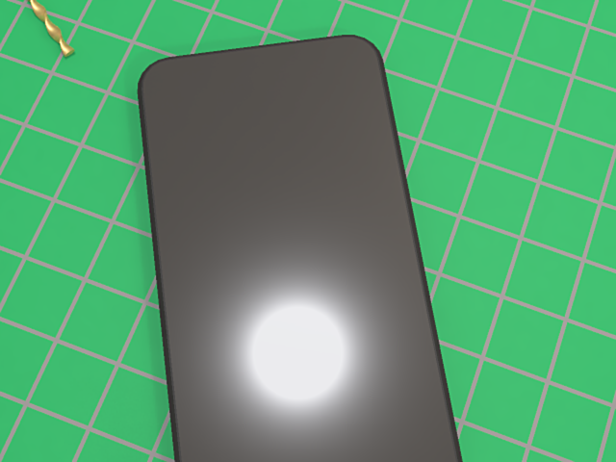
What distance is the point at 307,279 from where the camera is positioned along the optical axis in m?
0.251

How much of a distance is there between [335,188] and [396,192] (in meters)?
0.017

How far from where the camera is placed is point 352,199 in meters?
0.258

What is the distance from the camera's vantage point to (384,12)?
0.287 metres

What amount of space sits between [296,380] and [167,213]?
5.8 centimetres

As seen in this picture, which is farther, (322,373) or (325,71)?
(325,71)

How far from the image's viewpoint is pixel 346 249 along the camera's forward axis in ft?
0.831

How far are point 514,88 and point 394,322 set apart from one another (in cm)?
8.4

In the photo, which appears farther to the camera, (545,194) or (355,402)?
(545,194)

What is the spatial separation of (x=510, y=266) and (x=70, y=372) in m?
0.124

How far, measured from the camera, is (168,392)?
0.793 feet

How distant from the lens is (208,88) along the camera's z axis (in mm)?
269

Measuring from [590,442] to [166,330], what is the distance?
0.115 m

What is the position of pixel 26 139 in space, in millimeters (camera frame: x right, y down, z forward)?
(-82, -27, 272)

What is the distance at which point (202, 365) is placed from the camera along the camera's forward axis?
0.243 m

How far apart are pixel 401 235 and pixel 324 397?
4.9cm

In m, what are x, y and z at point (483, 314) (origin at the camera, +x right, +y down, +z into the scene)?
(0.048, 0.023, 0.256)

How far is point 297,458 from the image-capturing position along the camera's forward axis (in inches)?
9.27

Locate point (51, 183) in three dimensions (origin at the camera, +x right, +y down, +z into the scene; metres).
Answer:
(-0.074, -0.014, 0.268)

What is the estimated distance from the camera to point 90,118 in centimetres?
27.4

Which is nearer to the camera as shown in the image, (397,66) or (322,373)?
(322,373)
